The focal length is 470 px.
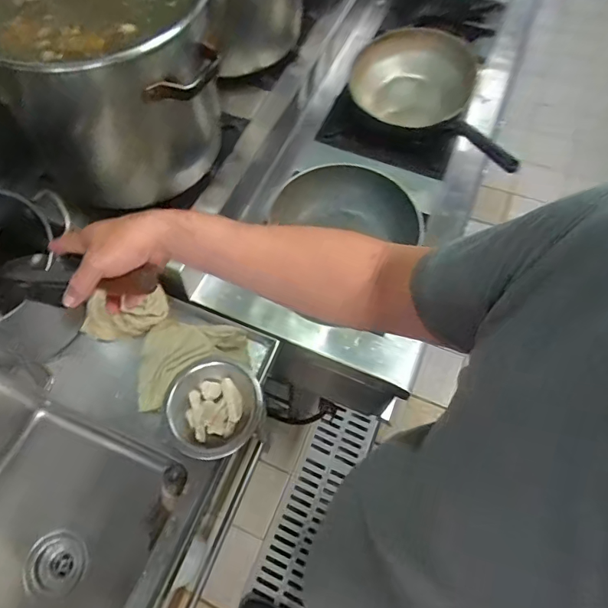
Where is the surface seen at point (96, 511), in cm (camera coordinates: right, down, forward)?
(-51.1, 50.7, 112.8)

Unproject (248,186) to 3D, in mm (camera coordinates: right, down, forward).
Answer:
(-124, -262, 1023)

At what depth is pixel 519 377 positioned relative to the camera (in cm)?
28.5

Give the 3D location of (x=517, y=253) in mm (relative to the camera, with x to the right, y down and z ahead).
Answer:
(143, -35, 323)

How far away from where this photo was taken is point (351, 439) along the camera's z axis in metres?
1.675

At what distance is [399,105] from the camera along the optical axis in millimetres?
1249

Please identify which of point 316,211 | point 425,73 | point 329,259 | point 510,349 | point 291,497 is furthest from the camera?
point 291,497

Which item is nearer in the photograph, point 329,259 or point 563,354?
point 563,354

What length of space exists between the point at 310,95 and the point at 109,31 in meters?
0.595

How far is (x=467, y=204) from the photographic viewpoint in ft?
3.713

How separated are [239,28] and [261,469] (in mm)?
1318

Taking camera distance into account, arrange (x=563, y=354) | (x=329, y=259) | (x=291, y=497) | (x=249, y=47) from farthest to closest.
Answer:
1. (x=291, y=497)
2. (x=249, y=47)
3. (x=329, y=259)
4. (x=563, y=354)

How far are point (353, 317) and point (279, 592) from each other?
1313mm

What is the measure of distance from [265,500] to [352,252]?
129.6 centimetres

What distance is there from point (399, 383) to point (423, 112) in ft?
2.619

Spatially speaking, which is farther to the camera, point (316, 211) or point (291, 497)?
point (291, 497)

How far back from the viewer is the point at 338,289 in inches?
19.71

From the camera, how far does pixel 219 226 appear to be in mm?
489

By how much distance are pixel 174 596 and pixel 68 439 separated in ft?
2.099

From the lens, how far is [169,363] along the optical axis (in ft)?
2.483

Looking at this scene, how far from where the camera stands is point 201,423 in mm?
729

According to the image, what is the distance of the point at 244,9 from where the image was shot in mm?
999

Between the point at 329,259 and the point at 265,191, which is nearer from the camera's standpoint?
the point at 329,259
